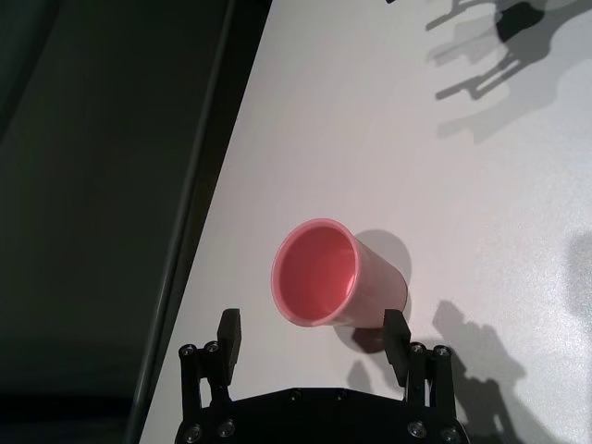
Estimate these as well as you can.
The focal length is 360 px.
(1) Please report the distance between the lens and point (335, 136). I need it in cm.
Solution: I'd estimate 36.2cm.
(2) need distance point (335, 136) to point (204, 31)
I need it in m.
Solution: About 0.929m, straight-line.
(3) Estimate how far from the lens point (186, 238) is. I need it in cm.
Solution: 76.6cm from the camera.
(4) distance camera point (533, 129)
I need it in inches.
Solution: Roughly 9.3in from the viewpoint.
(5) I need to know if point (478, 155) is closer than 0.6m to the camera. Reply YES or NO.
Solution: YES
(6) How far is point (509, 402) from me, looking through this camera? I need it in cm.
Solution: I'd say 19.8cm.
